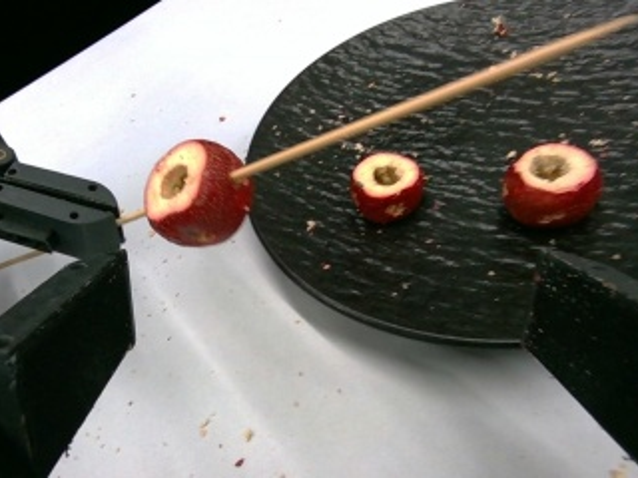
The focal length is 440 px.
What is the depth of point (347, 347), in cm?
16.7
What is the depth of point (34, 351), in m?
0.061
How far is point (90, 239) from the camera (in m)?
0.142
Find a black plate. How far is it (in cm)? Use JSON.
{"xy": [427, 275], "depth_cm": 15.8}
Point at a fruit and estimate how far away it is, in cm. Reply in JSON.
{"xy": [198, 202], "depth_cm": 11.4}
